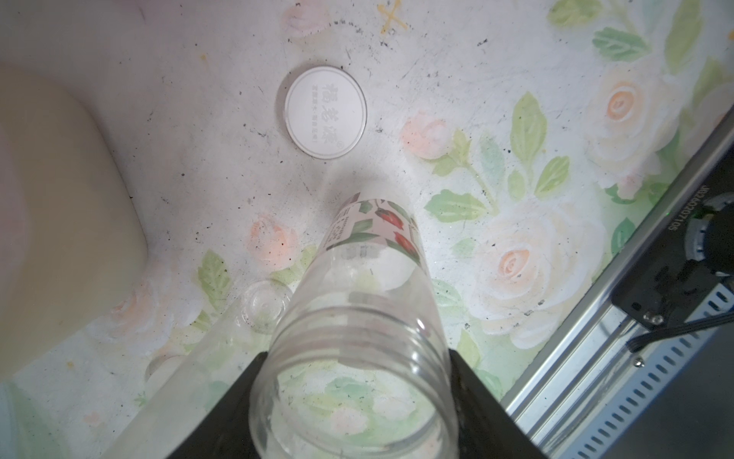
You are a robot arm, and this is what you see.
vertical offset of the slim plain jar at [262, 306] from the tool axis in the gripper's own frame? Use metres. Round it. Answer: down: 0.09 m
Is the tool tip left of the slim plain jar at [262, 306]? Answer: no
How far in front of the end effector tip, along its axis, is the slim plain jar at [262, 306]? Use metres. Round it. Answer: 0.12 m
